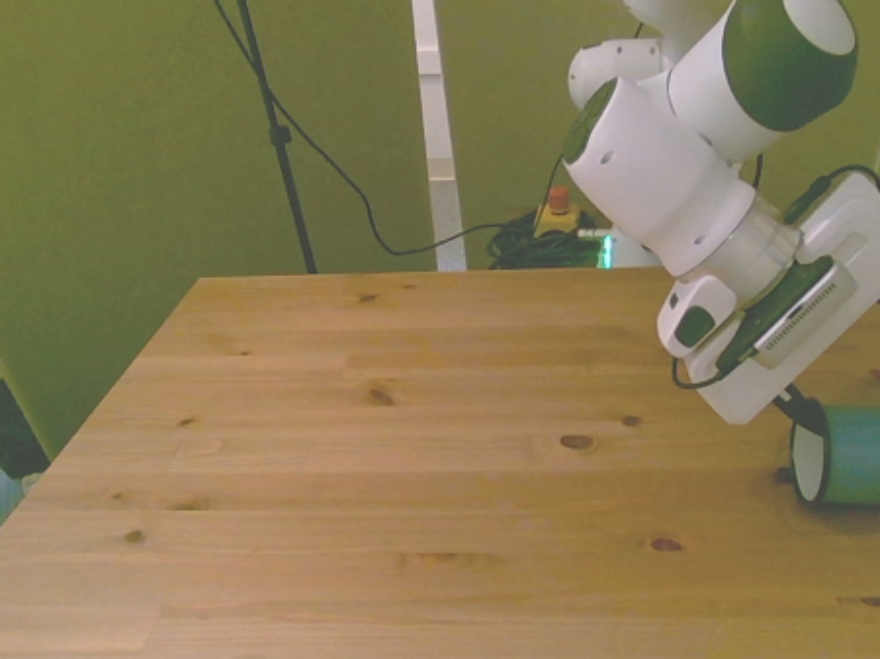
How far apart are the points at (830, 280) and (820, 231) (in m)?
0.038
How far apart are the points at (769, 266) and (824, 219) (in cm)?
5.7
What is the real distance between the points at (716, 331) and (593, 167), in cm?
15.4
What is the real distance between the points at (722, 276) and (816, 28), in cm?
17.1
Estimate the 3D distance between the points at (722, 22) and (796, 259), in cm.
17.5
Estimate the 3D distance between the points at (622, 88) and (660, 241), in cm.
10.9
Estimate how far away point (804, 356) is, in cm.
58.2
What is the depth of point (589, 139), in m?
0.526
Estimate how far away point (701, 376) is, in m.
0.584
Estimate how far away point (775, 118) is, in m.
0.522
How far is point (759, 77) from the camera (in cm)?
49.8
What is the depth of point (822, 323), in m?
0.573
